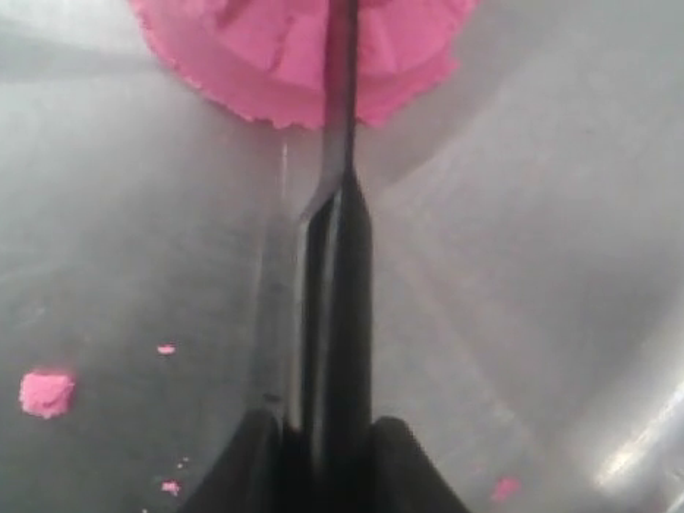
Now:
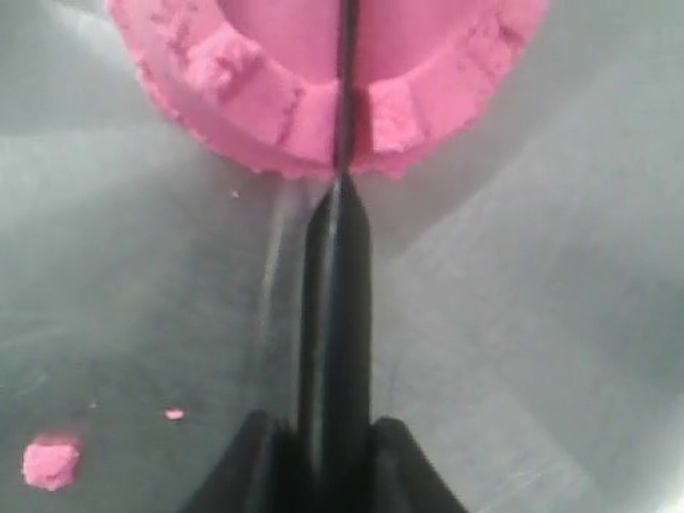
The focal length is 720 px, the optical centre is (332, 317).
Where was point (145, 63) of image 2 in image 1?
[145, 12]
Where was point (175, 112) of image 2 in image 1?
[172, 60]
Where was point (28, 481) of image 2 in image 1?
[25, 408]
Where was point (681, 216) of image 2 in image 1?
[639, 171]
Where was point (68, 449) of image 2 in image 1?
[63, 379]
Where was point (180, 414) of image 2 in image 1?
[171, 349]
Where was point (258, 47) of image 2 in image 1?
out of view
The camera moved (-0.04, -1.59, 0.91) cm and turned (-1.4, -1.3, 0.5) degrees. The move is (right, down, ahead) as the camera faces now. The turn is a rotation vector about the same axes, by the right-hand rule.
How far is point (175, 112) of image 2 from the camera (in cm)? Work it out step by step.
In image 1: (172, 60)
Lens distortion: small
Without the rotation = (172, 60) rotated by (1.4, 1.3, -0.5) degrees = (185, 43)
Parallax in y = 43 - 112 = -69 px
Pixels from centre = 43 - 317 = -274 px
Depth = (focal length * move down - pixels from centre * move ahead) / parallax = (720 * (-1.59) - (-274) * 0.91) / (-69) = (-1144.8 - (-249.34)) / (-69) = -895.46 / (-69) = 13.0 cm
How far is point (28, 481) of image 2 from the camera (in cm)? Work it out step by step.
In image 1: (25, 408)
Lens distortion: small
Without the rotation = (25, 408) rotated by (1.4, 1.3, -0.5) degrees = (46, 392)
Parallax in y = 392 - 481 = -89 px
Pixels from centre = 392 - 317 = 75 px
Depth = (focal length * move down - pixels from centre * move ahead) / parallax = (720 * (-1.59) - 75 * 0.91) / (-89) = (-1144.8 - 68.25) / (-89) = -1213.05 / (-89) = 13.6 cm
